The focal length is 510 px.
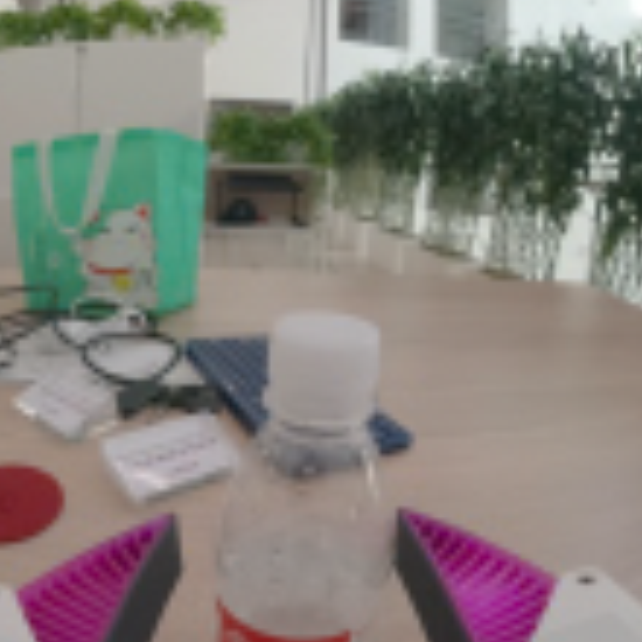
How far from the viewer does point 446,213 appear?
3528mm

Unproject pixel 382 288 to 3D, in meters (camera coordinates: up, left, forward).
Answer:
(0.060, -0.115, 0.948)

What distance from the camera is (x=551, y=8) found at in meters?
5.060

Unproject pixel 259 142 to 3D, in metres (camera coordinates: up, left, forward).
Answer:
(1.051, 0.351, 2.869)

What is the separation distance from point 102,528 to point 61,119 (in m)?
2.891

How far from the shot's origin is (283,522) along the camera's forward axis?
4.81 inches

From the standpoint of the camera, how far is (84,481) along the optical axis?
314 millimetres

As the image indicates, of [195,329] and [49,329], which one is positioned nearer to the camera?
[49,329]

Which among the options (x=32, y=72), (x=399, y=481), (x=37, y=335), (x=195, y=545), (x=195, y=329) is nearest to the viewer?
(x=195, y=545)

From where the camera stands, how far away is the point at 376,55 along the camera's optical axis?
6.245m

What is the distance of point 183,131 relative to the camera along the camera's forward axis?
2.697 meters

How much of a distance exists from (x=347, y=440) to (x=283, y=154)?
116.85 inches

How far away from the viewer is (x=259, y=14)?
21.304ft

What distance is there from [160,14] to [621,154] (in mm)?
2698

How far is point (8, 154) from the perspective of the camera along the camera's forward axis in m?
2.449

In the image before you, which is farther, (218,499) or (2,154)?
(2,154)

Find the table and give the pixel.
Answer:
(569,405)

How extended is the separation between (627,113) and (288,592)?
8.465 ft

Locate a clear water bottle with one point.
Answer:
(306, 539)
